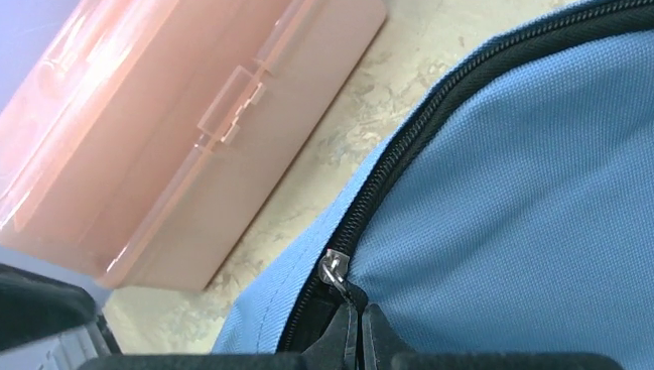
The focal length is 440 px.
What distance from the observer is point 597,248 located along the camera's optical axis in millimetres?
148

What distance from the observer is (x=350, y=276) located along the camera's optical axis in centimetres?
14.5

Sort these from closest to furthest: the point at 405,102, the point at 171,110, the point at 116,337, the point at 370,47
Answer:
1. the point at 171,110
2. the point at 405,102
3. the point at 370,47
4. the point at 116,337

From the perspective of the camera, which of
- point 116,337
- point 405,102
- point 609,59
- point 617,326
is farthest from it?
point 116,337

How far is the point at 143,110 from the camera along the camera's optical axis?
39.0 cm

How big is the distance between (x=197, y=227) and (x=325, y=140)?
0.166 metres

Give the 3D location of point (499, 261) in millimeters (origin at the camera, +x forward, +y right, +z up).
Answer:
(150, 62, -27)

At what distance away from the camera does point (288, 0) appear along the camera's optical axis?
420mm

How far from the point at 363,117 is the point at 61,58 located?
29.8 cm

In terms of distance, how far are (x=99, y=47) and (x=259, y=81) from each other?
137mm

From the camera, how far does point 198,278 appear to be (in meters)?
0.494

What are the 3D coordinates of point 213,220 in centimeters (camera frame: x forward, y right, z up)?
(46.5, -11.7, -3.7)

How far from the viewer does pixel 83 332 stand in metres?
0.633

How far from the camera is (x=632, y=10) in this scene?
12.5 cm

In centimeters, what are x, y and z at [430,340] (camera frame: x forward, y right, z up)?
(15.4, 3.8, -5.6)

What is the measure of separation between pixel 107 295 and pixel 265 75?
434mm

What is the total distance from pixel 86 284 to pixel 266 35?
46.6 centimetres

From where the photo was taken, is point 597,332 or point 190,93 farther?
point 190,93

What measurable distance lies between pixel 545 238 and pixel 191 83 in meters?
0.337

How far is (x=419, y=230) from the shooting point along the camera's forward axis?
146mm

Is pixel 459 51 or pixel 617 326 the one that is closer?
pixel 617 326

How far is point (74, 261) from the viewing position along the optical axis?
41.0cm

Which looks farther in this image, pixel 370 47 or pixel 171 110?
pixel 370 47
